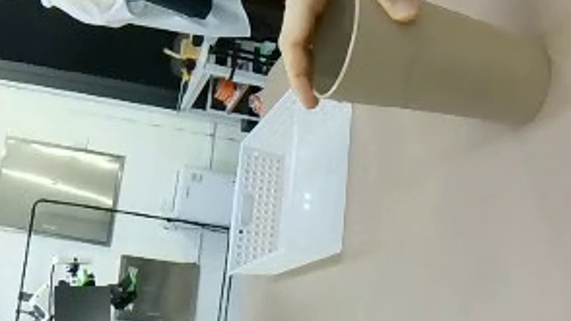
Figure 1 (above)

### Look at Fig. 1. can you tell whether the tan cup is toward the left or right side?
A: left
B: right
B

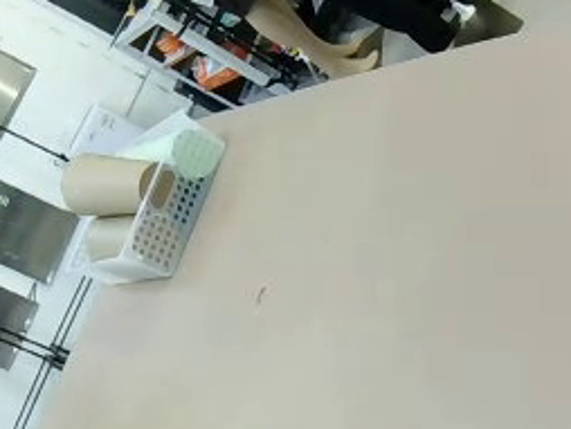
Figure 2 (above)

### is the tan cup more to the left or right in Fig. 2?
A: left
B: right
A

